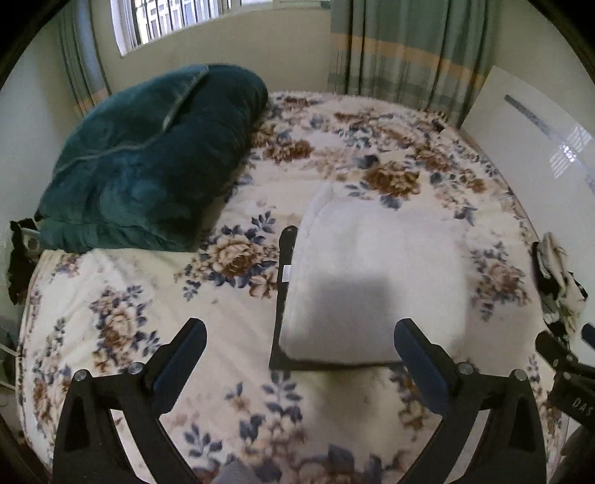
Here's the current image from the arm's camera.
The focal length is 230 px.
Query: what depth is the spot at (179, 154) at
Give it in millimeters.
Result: 384
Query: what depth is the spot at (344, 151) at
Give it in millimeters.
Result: 572
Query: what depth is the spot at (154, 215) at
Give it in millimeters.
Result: 334
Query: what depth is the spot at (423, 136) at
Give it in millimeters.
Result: 678
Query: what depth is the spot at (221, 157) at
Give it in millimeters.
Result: 471
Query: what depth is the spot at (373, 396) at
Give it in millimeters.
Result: 273
